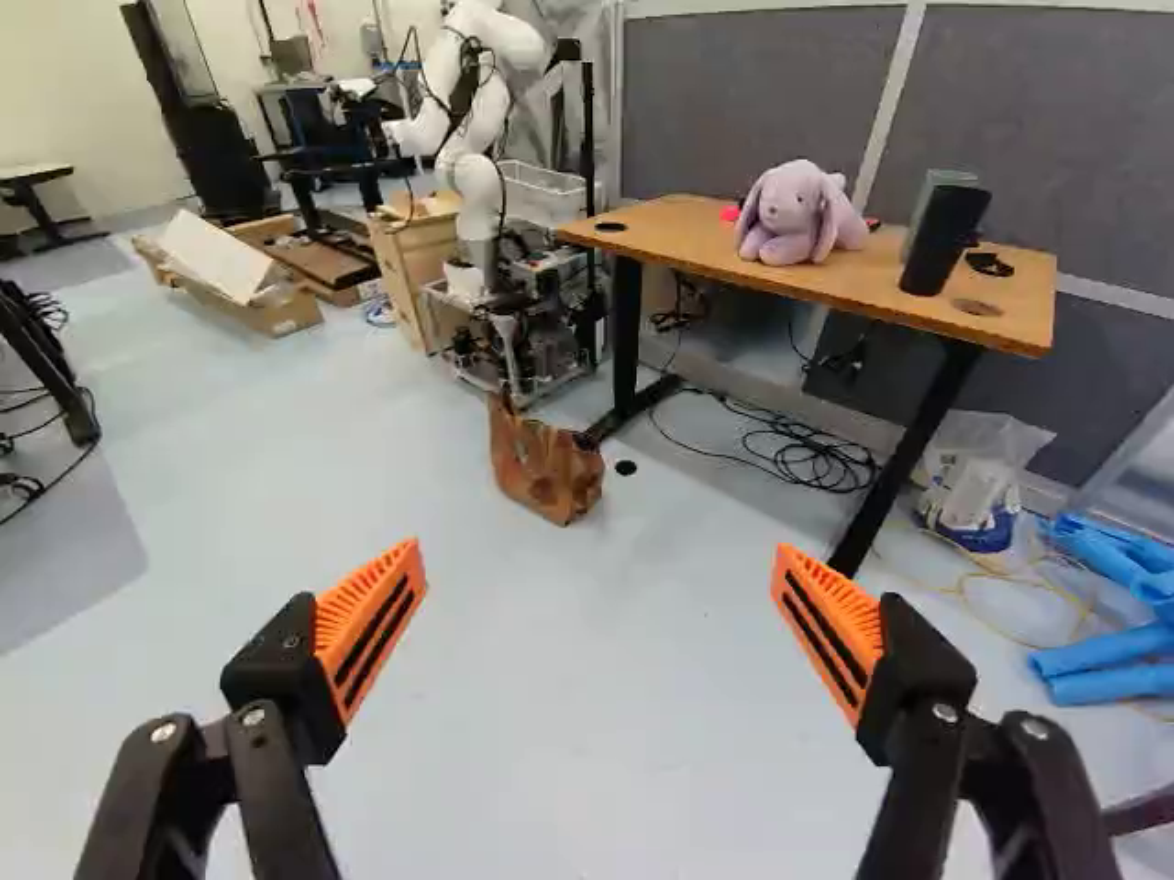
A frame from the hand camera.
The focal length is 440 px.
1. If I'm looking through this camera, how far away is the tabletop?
1088 mm
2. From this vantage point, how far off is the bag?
1230 mm
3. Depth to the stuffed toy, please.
824 mm
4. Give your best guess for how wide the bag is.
373 mm
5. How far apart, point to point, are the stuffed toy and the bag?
840 mm
